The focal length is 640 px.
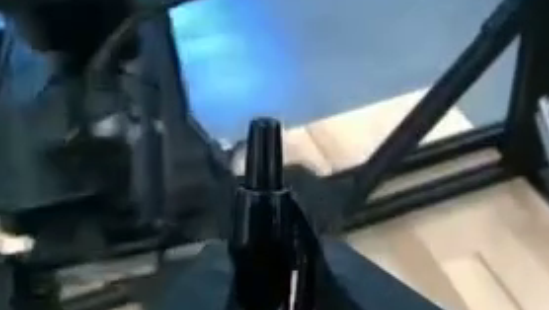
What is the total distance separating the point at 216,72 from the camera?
100.26 inches

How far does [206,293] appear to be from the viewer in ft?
0.27

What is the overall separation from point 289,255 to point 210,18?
111.93 inches

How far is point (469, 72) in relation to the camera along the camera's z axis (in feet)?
2.01

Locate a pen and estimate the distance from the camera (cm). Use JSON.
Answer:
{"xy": [259, 192], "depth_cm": 10.3}

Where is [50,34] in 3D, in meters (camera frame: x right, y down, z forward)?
(-0.079, -0.043, 0.220)

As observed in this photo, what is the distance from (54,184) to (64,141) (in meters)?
0.01

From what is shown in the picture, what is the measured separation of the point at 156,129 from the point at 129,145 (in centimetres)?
2.7

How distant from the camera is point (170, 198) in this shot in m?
0.23

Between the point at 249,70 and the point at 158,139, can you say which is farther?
the point at 249,70

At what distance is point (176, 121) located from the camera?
25.5 centimetres

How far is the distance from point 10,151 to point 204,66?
2425 mm

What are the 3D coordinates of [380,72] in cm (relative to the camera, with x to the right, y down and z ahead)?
(38.6, -30.8, 243.8)

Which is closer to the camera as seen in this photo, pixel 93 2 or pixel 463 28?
pixel 93 2

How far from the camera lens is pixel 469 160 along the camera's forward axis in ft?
2.47

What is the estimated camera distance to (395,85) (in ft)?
7.77

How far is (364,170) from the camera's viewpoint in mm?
664

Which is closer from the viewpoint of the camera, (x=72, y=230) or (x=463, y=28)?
(x=72, y=230)
